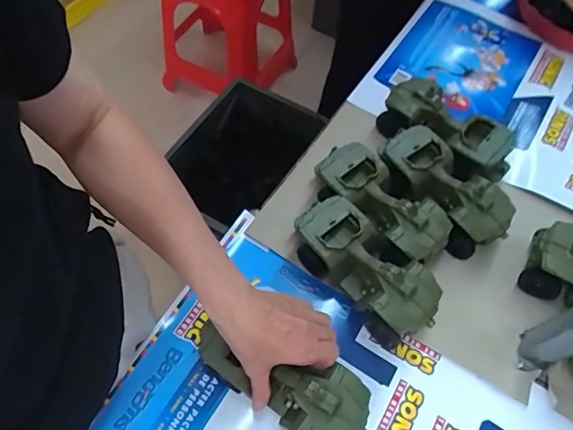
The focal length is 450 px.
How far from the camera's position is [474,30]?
0.811 metres

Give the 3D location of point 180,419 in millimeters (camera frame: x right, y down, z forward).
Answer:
(-114, 218, 484)

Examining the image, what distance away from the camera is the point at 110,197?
0.383 meters

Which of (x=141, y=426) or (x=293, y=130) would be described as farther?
(x=293, y=130)

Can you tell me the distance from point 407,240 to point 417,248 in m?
0.015

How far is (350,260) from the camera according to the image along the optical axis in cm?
53.5

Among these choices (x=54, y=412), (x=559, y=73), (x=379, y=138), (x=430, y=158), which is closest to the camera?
(x=54, y=412)

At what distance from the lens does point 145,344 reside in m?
0.515

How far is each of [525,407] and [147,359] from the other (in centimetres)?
41.8

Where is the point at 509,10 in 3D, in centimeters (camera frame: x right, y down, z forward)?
(43.0, -39.5, 88.1)

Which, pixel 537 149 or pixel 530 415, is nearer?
pixel 530 415

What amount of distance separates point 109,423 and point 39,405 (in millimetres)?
182

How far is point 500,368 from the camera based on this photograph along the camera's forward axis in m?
0.531

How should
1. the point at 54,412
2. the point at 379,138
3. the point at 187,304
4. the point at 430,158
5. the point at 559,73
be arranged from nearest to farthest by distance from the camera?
1. the point at 54,412
2. the point at 187,304
3. the point at 430,158
4. the point at 379,138
5. the point at 559,73

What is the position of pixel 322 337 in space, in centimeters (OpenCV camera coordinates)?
(3.4, 11.8, 43.9)

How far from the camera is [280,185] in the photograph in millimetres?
658

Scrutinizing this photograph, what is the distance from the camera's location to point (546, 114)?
2.344 feet

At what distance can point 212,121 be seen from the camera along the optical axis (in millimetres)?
1244

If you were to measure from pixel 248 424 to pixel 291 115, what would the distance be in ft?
2.792

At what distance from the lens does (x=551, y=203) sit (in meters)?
0.644

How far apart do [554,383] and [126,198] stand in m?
0.502

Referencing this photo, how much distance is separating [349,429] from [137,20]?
211.2 cm
